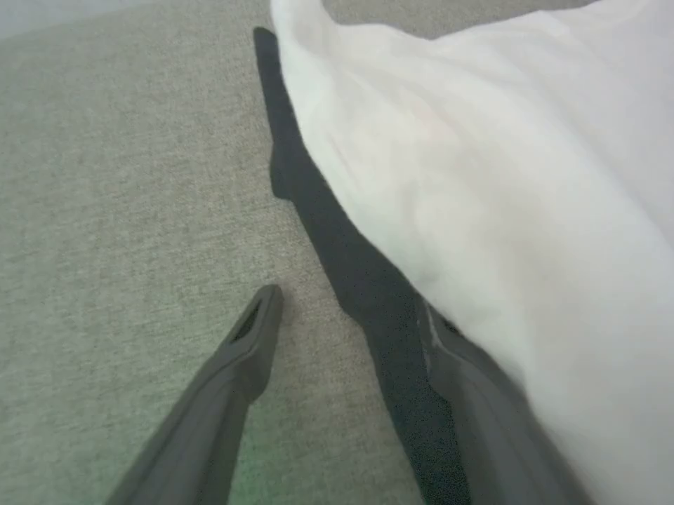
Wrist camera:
Prompt: camera to the point at (83, 276) distance pls
Tell me briefly.
Response: Roughly 11.1 cm.

Prompt: how far away is the point at (279, 376) from the camera in this shot
Tell me briefly.
Response: Close to 9.2 cm.

Prompt: Can you tell how far the point at (103, 440) is from the camera? Tell me briefly.
Response: Looks like 9.1 cm.

